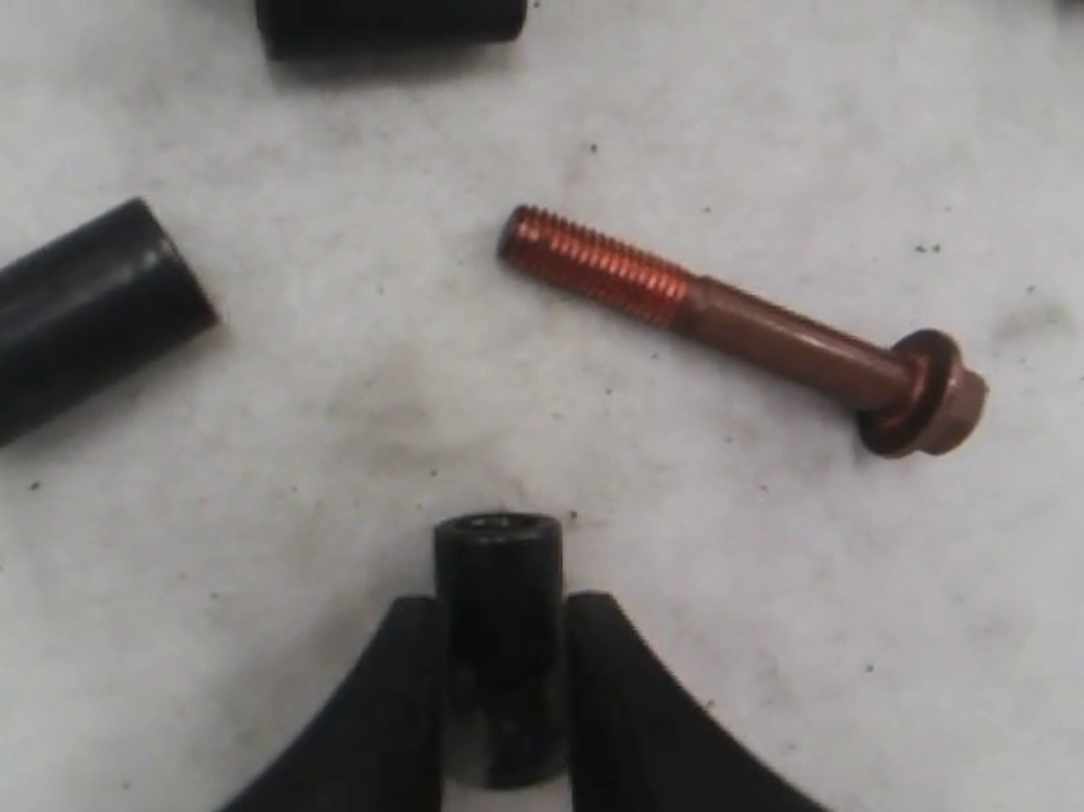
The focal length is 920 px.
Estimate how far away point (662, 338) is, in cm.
13.5
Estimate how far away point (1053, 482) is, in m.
0.151
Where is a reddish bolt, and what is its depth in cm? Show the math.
Location: (916, 398)
Endpoints: (563, 288), (979, 414)
Size in pixels = √((979 - 563)² + (414 - 288)²) = 435 px
Real size ≈ 6.2 cm
Distance = focal length · real size / size in pixels = 920 · 6.2 / 435 = 13.1 cm
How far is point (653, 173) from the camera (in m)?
0.133
